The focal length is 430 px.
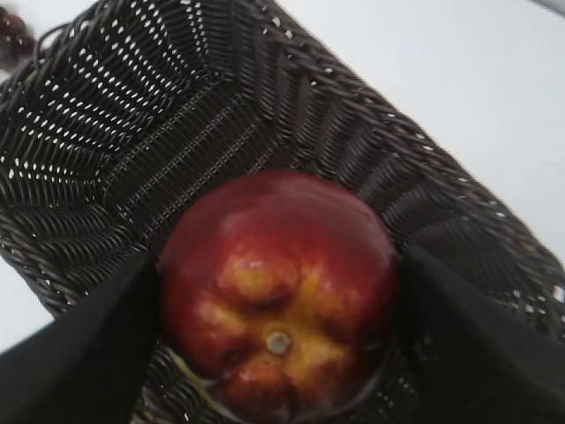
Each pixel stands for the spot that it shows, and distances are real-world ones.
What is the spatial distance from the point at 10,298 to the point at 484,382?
309 mm

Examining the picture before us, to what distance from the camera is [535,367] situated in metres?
0.068

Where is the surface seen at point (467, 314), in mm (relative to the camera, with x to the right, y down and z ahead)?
(36, 23, 86)

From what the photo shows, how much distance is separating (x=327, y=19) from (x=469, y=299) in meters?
0.259

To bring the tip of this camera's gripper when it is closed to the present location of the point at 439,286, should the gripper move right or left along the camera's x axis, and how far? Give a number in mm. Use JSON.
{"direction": "right", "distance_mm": 36}

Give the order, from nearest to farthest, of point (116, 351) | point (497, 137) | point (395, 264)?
point (116, 351), point (395, 264), point (497, 137)

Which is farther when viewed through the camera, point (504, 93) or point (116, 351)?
point (504, 93)

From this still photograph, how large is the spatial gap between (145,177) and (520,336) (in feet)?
0.843

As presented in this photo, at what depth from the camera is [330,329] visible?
0.097 meters

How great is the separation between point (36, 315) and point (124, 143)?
0.128m

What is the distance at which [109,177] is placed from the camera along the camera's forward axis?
0.295 m

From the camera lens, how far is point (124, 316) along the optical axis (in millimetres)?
94

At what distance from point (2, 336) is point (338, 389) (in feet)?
0.923

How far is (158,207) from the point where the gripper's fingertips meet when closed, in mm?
188

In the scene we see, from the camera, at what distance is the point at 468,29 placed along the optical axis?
0.294 metres

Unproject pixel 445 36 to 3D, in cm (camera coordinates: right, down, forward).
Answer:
(10.9, -10.8, 29.6)

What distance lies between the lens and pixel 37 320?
28.9cm

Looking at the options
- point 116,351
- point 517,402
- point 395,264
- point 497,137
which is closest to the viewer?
point 517,402

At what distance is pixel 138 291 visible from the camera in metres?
0.101

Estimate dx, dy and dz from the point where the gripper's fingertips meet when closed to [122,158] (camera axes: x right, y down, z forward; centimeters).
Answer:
(-10.9, -5.1, 17.6)

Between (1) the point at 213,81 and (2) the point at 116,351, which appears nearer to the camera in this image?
(2) the point at 116,351

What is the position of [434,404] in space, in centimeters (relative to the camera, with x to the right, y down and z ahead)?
(3.4, 4.7, 9.9)

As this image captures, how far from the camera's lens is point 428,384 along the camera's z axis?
10.2cm

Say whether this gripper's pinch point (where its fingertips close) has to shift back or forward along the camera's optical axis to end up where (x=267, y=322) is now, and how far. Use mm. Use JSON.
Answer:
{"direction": "back", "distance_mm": 25}

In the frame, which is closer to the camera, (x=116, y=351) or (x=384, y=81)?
(x=116, y=351)

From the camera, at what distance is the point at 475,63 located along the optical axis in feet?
0.957

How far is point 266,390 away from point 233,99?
229 mm
